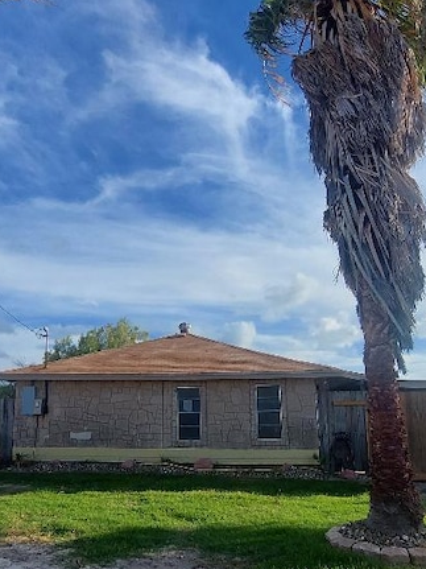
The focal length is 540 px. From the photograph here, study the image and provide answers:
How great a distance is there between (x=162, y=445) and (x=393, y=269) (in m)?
9.11

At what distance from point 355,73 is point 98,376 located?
9829 millimetres

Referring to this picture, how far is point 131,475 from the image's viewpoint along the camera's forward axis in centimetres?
1266

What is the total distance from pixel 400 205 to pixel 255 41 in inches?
154

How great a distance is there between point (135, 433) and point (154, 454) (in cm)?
78

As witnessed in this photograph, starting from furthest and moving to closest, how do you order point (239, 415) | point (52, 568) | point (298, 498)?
point (239, 415), point (298, 498), point (52, 568)

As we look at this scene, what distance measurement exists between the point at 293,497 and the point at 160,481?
339 cm

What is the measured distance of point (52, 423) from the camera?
14.4 metres

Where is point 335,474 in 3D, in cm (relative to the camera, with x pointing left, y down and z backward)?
(-301, 472, -1300)

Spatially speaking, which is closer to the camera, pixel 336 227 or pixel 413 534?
pixel 413 534

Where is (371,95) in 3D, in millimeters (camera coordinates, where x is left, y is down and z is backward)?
(-2026, -2381, -7178)

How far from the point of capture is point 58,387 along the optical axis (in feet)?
47.8

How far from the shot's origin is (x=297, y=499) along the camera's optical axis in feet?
31.5

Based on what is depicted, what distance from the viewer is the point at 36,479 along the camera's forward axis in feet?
39.9

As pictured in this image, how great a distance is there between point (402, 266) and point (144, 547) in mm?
4688

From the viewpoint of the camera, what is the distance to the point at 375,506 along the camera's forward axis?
20.6 feet

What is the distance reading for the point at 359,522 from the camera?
21.0 feet

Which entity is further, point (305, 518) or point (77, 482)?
point (77, 482)

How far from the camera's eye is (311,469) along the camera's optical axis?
43.6 ft

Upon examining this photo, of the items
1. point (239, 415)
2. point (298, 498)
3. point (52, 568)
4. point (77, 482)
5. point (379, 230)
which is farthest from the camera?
point (239, 415)

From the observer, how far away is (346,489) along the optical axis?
1106cm

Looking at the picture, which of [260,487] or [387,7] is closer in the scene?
[387,7]

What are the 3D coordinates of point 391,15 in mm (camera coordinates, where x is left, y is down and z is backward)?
(-2514, -3761, -8011)
